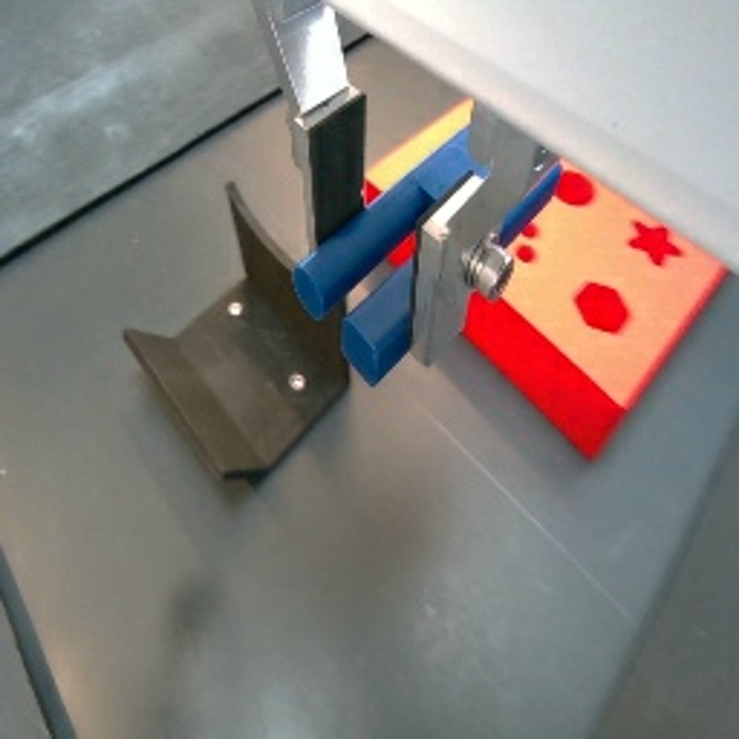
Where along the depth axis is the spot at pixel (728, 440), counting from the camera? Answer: 0.302 metres
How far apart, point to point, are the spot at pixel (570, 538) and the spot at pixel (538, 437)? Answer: 0.054 metres
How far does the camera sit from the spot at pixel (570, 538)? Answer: 0.274 metres
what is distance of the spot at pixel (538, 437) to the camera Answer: 0.307 metres
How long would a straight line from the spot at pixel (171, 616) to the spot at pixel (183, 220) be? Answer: 0.272 metres
